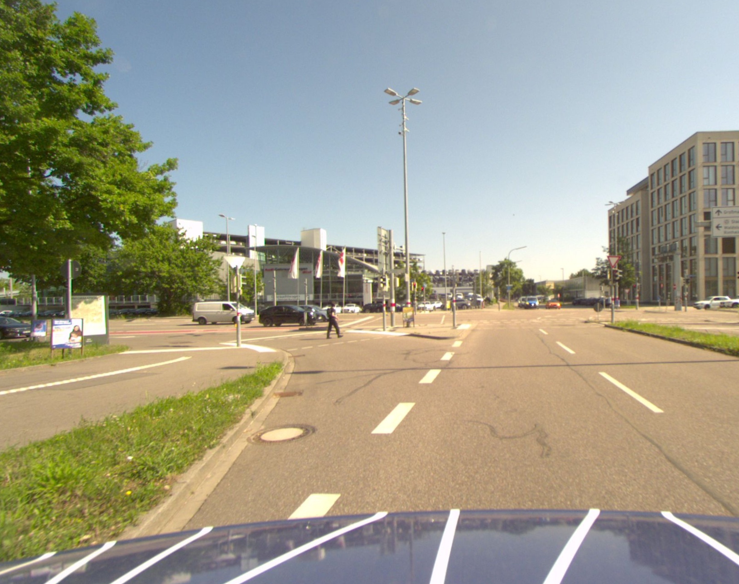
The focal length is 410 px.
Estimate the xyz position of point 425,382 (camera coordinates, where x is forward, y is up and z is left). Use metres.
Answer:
(8.53, -1.89, -1.23)

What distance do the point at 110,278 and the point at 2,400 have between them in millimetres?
59460

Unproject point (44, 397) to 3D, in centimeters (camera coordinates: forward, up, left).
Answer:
(885, -193, 567)

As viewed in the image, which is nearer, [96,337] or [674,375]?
[674,375]

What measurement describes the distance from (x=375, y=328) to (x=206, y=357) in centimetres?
1308

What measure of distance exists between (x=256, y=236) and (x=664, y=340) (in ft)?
169

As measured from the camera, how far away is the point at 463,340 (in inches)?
649

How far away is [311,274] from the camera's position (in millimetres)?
76314

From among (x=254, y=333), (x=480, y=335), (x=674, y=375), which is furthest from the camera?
(x=254, y=333)

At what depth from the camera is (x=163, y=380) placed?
10.3 metres

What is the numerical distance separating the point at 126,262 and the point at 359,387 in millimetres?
56297

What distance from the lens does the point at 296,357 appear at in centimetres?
1494

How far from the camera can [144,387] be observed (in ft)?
30.8

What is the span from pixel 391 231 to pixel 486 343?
13602 millimetres

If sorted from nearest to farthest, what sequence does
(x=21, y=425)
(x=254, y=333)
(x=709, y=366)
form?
(x=21, y=425)
(x=709, y=366)
(x=254, y=333)

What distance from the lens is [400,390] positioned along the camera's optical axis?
312 inches

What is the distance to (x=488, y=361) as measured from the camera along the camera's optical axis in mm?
10951

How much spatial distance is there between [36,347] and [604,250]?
66.5 meters

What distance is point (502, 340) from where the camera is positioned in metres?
15.8

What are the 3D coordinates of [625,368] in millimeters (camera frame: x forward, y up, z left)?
(8541, -1774, -5985)

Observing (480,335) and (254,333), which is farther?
(254,333)

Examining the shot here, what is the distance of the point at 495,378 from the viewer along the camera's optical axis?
8.46 metres

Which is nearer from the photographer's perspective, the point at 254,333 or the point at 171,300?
the point at 254,333
